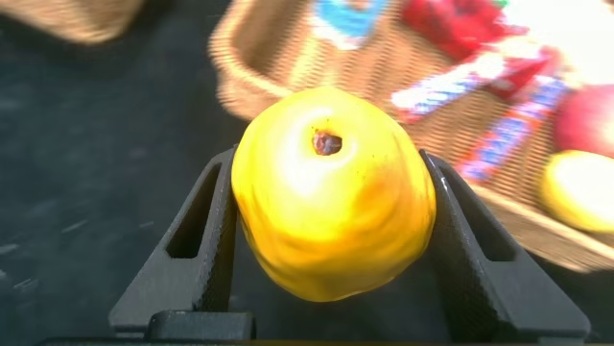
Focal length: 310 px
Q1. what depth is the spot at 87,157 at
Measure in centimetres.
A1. 25.0 centimeters

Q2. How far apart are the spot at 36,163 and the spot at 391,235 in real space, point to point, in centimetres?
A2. 28.3 centimeters

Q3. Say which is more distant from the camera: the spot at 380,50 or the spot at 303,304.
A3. The spot at 380,50

